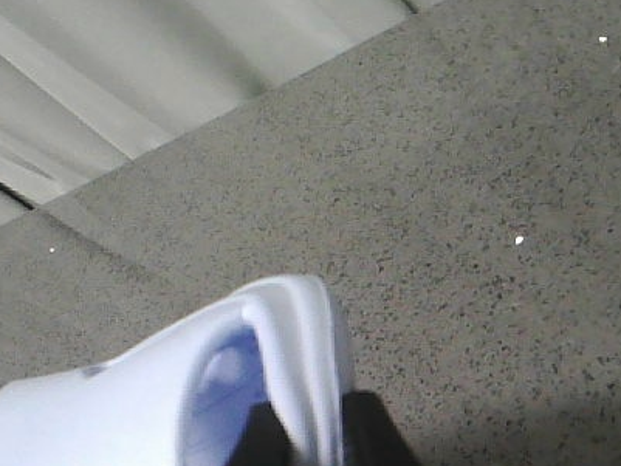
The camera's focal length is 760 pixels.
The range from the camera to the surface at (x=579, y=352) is 29.9cm.
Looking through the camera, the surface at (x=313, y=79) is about 60.9cm away.
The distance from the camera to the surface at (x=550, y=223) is 34.9cm.
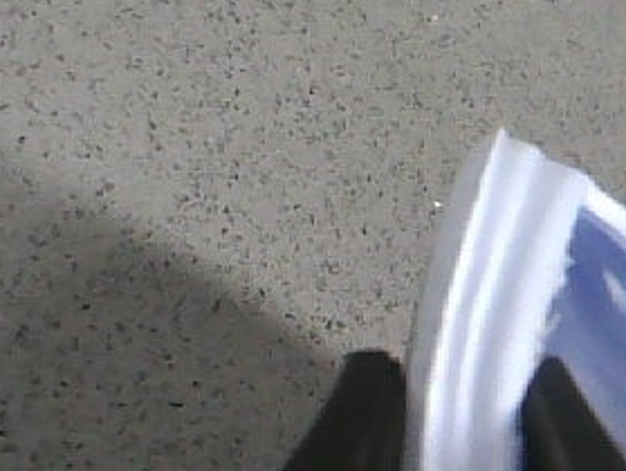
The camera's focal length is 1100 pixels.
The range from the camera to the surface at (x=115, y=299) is 29.1cm.
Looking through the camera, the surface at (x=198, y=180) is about 32.1cm away.
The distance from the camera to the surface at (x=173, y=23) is 32.9cm.
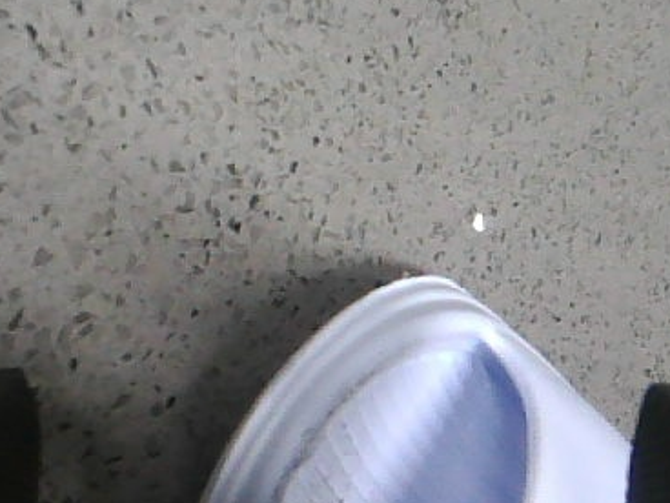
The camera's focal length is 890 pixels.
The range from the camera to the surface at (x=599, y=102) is 25.5cm.
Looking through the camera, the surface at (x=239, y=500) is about 13.6cm away.
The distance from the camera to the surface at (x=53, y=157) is 14.2cm.
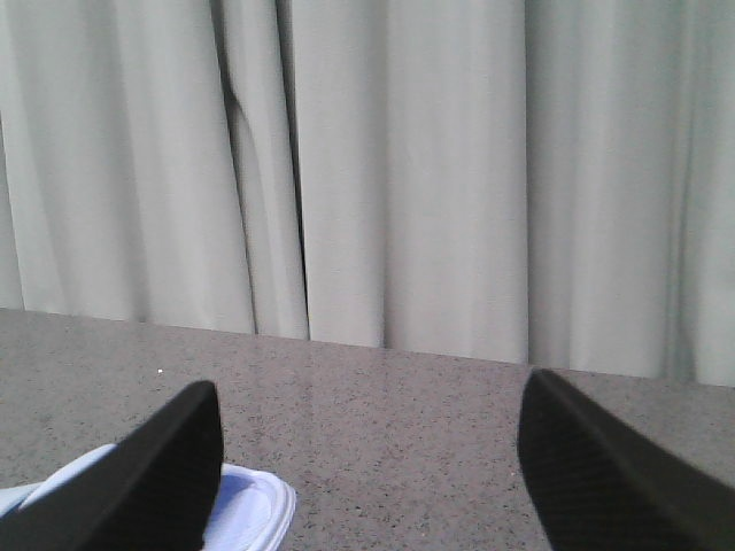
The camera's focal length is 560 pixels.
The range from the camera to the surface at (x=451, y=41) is 57.2cm.
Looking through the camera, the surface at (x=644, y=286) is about 57.9cm away.
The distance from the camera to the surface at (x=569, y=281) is 60.4cm.
